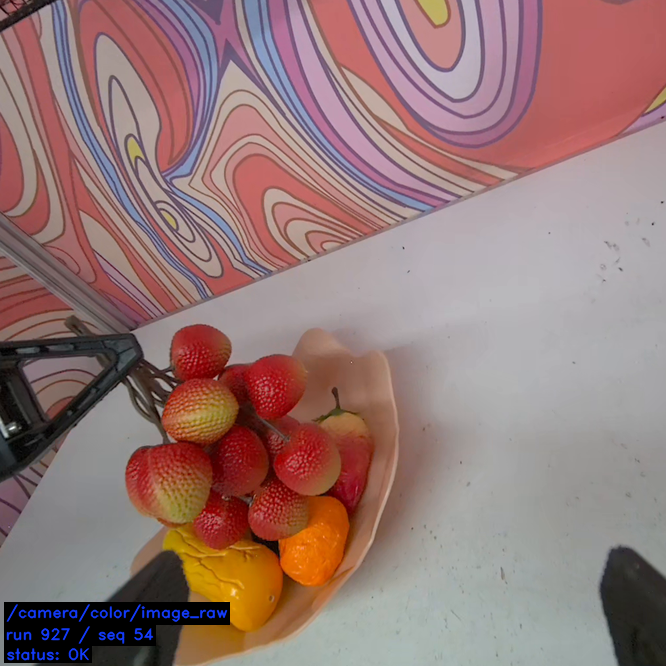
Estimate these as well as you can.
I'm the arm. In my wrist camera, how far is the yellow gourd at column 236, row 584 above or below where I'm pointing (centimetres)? Down: 18.6 centimeters
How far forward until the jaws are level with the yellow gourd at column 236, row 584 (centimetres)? 12.4 centimeters
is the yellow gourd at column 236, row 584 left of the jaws Yes
